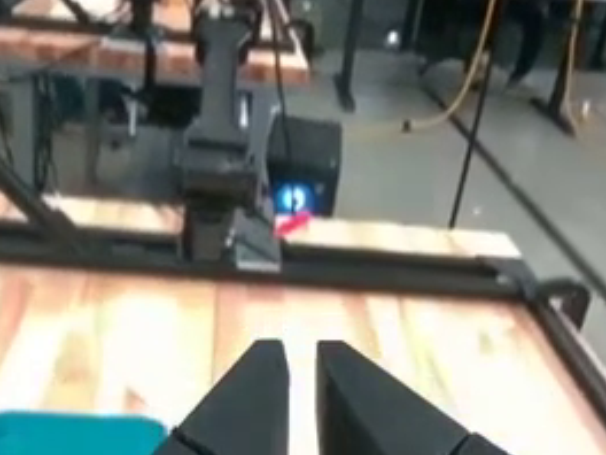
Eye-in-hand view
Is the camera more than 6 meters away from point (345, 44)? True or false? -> false
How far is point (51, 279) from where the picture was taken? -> The depth is 0.8 meters.
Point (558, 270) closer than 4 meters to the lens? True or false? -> true
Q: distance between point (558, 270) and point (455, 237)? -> Looks like 1.8 meters.
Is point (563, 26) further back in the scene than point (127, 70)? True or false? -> true
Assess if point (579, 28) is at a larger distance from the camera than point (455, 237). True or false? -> true
